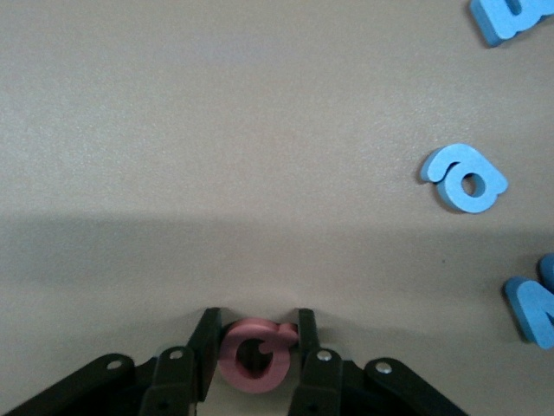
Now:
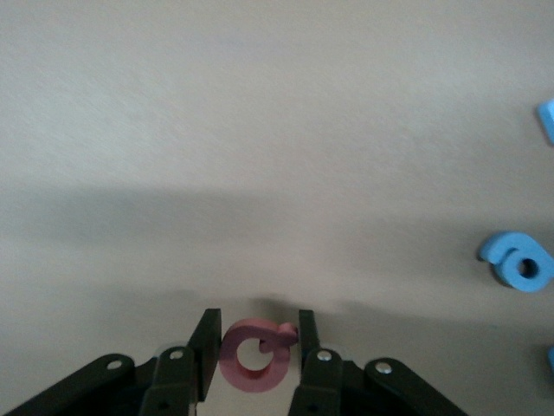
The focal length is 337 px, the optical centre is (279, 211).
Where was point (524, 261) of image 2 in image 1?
[467, 176]
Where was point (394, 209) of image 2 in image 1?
[318, 128]
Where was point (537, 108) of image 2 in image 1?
[467, 4]
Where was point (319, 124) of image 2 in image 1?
[225, 33]
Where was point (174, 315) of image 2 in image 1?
[62, 277]
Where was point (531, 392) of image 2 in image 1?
[490, 335]
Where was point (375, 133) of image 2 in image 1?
[289, 40]
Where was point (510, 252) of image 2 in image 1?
[451, 167]
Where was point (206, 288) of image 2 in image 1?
[100, 239]
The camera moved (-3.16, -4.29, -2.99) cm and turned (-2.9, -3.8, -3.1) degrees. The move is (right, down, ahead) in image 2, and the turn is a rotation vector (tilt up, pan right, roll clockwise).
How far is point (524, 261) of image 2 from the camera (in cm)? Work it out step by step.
Same point in image 1: (467, 176)
Lens distortion: small
Corrected for the turn = (467, 176) rotated by (2.9, 3.8, 3.1) degrees = (501, 168)
Parallax in y = 168 - 261 = -93 px
Pixels from centre = 168 - 211 = -43 px
Depth = (focal length · move down - pixels from centre · move ahead) / parallax = (337 · (-4.29) - (-43) · (-2.99)) / (-93) = (-1445.73 - 128.57) / (-93) = -1574.3 / (-93) = 16.9 cm
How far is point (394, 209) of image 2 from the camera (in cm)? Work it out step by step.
Same point in image 1: (318, 128)
Lens distortion: small
Corrected for the turn = (318, 128) rotated by (2.9, 3.8, 3.1) degrees = (347, 112)
Parallax in y = 112 - 209 = -97 px
Pixels from centre = 112 - 211 = -99 px
Depth = (focal length · move down - pixels from centre · move ahead) / parallax = (337 · (-4.29) - (-99) · (-2.99)) / (-97) = (-1445.73 - 296.01) / (-97) = -1741.74 / (-97) = 18.0 cm
